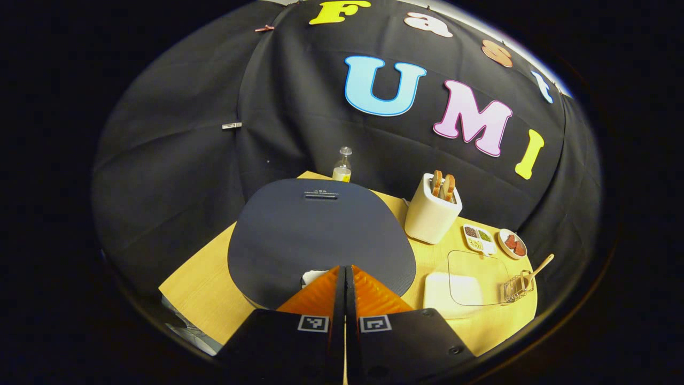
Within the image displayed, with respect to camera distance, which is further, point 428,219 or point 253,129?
point 253,129

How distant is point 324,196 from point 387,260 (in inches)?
5.13

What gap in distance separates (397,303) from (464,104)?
761mm

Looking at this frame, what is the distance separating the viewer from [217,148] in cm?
61.9

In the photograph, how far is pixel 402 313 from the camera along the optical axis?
0.061 m

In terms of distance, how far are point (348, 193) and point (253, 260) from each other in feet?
0.551

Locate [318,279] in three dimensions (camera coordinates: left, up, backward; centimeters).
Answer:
(1.9, -7.3, -11.5)

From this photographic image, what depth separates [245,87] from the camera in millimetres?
569

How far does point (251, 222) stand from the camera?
0.577 feet

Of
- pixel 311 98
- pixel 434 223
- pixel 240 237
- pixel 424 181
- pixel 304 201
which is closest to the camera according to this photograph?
pixel 240 237

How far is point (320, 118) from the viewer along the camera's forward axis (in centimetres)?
63.9

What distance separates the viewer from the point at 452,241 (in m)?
0.488

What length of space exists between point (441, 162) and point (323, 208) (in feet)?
1.984

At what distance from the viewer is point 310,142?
69.9cm

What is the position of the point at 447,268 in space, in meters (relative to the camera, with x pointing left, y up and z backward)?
(-0.295, -0.235, -0.385)

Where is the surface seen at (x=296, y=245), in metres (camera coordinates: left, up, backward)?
(0.050, -0.058, -0.165)

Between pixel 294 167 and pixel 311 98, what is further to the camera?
pixel 294 167

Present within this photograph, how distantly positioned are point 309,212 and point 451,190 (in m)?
0.389

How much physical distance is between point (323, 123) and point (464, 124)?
588 mm

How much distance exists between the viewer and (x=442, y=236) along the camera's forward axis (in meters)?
0.448

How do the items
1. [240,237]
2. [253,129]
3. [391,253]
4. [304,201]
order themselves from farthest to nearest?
1. [253,129]
2. [304,201]
3. [391,253]
4. [240,237]

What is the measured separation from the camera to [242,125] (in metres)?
0.676
